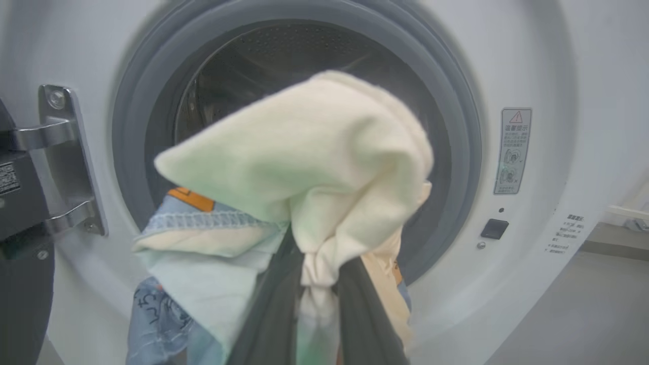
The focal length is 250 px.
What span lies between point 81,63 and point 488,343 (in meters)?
0.476

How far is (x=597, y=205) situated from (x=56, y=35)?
43.9 cm

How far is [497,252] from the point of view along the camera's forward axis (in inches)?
9.73

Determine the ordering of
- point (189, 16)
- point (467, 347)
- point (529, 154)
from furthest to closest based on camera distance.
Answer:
point (467, 347), point (529, 154), point (189, 16)

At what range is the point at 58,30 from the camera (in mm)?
148

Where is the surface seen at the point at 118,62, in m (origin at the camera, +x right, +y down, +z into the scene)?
(-0.136, -0.077, 0.159)

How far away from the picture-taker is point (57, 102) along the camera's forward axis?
165 millimetres

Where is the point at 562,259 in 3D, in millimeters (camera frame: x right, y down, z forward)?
(239, 82, 238)

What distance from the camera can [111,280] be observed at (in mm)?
244

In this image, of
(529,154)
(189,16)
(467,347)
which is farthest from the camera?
(467,347)

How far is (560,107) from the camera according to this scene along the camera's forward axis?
18.0cm

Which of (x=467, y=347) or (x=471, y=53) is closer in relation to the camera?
(x=471, y=53)

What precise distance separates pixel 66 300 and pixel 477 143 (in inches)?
16.61

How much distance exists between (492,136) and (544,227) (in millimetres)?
105

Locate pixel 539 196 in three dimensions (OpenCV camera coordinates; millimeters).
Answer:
(193, 17, 216)

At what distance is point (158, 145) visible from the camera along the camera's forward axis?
20.6cm

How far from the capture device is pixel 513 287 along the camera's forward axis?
0.251 m

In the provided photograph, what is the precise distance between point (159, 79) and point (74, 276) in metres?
0.217

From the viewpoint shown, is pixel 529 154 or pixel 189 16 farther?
pixel 529 154

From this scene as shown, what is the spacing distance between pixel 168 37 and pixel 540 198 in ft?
1.047

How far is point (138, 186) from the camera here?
8.10 inches

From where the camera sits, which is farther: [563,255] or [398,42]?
[563,255]

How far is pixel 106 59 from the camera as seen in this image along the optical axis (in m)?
0.158
